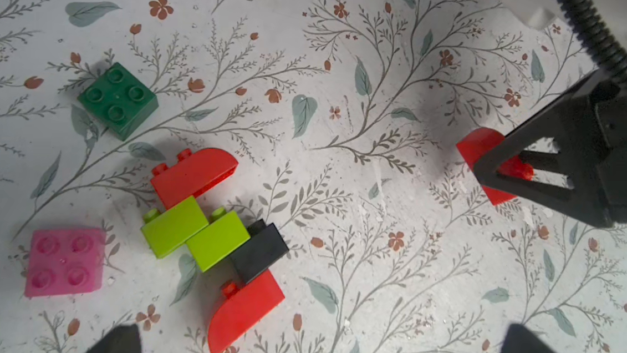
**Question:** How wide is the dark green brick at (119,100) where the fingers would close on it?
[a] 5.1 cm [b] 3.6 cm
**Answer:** b

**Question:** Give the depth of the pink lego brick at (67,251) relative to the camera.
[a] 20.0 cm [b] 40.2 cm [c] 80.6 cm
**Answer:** a

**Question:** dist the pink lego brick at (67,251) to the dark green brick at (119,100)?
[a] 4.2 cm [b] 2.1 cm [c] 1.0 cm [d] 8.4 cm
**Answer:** d

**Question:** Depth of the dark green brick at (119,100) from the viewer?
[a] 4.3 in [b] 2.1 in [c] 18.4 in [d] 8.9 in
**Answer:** d

